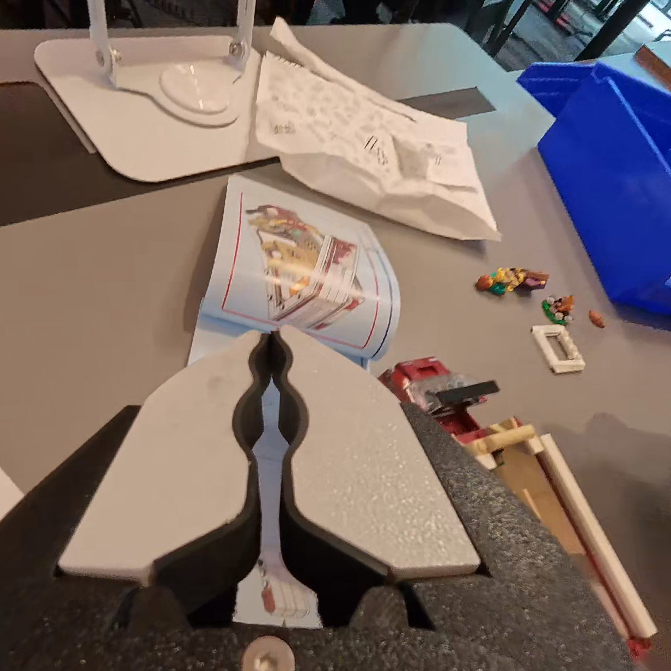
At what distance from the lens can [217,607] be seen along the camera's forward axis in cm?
20.0

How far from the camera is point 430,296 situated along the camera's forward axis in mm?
404

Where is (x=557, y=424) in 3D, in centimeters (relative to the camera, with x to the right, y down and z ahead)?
(17.9, 7.5, 39.0)

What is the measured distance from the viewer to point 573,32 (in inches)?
179.07

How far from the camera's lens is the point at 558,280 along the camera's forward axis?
50.7cm

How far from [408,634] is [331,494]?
0.99 inches

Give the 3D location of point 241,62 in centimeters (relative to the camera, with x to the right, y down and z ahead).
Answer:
(-9.6, -26.3, 43.8)

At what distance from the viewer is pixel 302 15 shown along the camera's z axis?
2413mm

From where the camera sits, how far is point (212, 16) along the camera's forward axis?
2162mm

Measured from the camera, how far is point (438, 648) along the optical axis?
2.00 inches

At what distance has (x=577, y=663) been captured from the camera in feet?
0.182

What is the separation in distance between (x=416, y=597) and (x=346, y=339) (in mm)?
237

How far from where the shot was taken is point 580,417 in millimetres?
406

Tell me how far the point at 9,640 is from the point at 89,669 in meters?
0.014

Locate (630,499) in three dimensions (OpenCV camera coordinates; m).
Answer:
(0.230, 0.133, 0.380)

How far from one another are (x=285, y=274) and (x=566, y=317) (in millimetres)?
313
